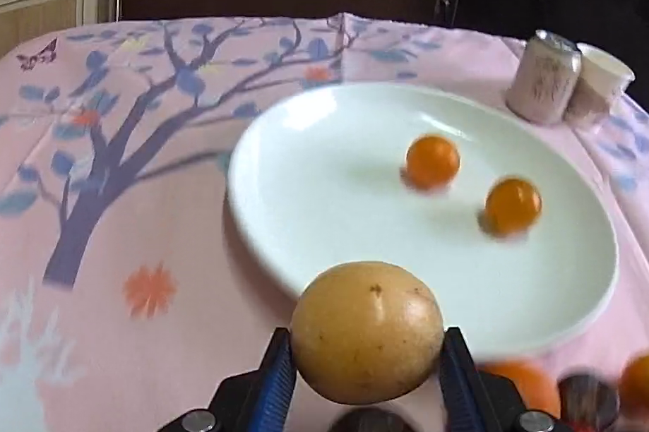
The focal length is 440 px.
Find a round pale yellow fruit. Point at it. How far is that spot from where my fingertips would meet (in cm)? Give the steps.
Where the fingertips would meet: at (364, 347), depth ≈ 13.1 cm
Round pale yellow fruit: at (366, 324), depth ≈ 9.9 cm
Ahead = object depth - fingertip depth = 9.9 - 13.1 = -3.2 cm
Right of the fingertips ≈ 0.0 cm
Down from the fingertips ≈ -1.4 cm
Distance = √(ahead² + right² + down²) = √((-3.2)² + 0.0² + (-1.4)²) = 3.5 cm
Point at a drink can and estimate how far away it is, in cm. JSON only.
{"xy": [539, 94], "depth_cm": 40.8}
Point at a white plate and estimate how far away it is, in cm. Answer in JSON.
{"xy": [319, 193], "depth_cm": 28.1}
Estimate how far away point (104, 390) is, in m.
0.17
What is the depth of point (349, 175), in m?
0.30
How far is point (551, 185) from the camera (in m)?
0.32
